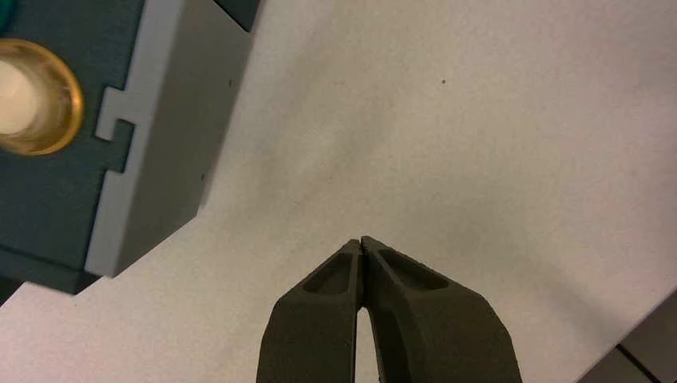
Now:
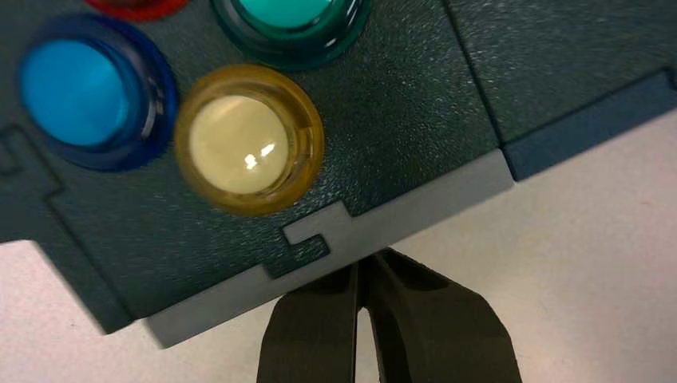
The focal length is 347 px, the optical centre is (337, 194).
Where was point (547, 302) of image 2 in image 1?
[292, 193]
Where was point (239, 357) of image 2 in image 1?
[50, 308]
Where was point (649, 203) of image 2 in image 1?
[342, 81]
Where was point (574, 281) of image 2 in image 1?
[308, 168]
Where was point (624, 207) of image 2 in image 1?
[323, 90]
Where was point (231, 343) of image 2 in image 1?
[38, 298]
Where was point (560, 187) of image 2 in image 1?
[259, 87]
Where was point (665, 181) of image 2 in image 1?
[347, 58]
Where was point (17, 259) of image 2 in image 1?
out of view
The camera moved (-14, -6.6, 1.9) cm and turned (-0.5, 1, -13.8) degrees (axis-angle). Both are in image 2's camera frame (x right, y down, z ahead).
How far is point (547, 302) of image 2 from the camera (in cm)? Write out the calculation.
In image 1: (292, 193)
Lens distortion: small
With the camera's turn undone = (292, 193) rotated by (0.5, -1, 13.8) degrees = (288, 179)
Parallax in x = 288 − 547 = -259 px
Pixels from centre = 288 − 337 = -49 px
Depth = (focal length × move right − pixels from centre × move ahead) ÷ parallax = (347 × (-14) − (-49) × 1.9) ÷ (-259) = (-4858 − (-93.1)) ÷ (-259) = -4764.9 ÷ (-259) = 18.4 cm
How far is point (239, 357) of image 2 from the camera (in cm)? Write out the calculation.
In image 1: (50, 308)
Lens distortion: small
With the camera's turn undone = (50, 308) rotated by (0.5, -1, 13.8) degrees = (21, 233)
Parallax in x = 21 − 239 = -218 px
Pixels from centre = 21 − 337 = -316 px
Depth = (focal length × move right − pixels from centre × move ahead) ÷ parallax = (347 × (-14) − (-316) × 1.9) ÷ (-218) = (-4858 − (-600.4)) ÷ (-218) = -4257.6 ÷ (-218) = 19.5 cm
